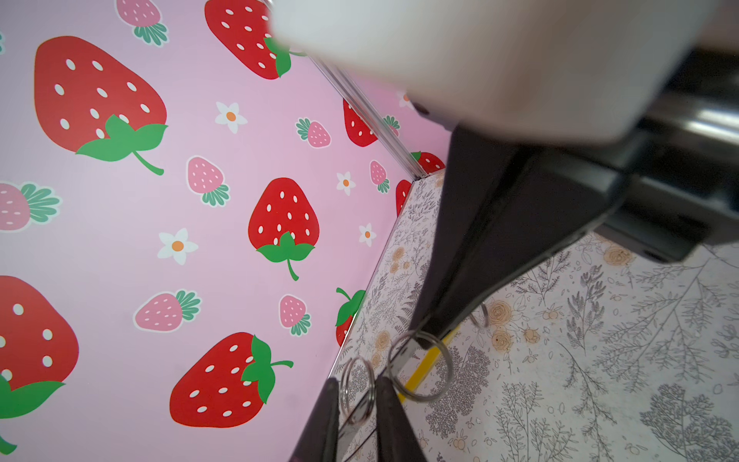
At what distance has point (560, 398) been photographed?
0.974ft

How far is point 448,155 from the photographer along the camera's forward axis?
3.33 inches

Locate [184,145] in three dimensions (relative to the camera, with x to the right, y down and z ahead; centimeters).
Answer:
(-34.1, -17.9, 50.7)

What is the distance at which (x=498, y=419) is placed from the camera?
32.8cm

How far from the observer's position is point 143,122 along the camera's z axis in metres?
0.474

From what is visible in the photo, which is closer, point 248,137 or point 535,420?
point 535,420

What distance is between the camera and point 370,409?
0.133m

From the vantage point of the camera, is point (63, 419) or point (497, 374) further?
point (63, 419)

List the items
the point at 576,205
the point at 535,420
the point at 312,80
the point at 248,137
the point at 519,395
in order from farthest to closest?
the point at 312,80
the point at 248,137
the point at 519,395
the point at 535,420
the point at 576,205

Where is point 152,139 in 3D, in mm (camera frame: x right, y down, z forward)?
(-383, -180, 480)

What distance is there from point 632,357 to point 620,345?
1.4 centimetres

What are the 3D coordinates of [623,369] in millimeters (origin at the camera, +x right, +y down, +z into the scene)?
(283, 126, 274)

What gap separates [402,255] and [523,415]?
15.49 inches

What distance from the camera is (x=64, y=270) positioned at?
40.3 cm

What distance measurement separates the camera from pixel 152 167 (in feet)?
1.564

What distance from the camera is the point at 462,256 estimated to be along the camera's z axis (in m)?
0.089

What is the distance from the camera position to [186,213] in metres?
0.501

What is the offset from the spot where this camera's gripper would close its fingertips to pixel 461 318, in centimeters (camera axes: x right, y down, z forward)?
(4.0, -2.4, 0.5)

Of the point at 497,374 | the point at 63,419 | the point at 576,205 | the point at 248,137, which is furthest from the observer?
the point at 248,137

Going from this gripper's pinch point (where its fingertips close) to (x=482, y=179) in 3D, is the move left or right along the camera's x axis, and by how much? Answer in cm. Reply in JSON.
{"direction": "right", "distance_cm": 3.8}

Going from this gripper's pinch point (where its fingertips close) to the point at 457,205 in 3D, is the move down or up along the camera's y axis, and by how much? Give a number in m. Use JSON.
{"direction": "up", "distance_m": 0.062}

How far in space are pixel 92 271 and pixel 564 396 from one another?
0.695m

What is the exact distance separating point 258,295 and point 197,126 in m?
0.347

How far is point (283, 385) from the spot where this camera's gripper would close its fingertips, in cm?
56.8

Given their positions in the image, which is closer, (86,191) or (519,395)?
(519,395)

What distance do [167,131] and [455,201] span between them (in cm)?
59.9

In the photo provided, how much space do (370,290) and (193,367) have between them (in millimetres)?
405
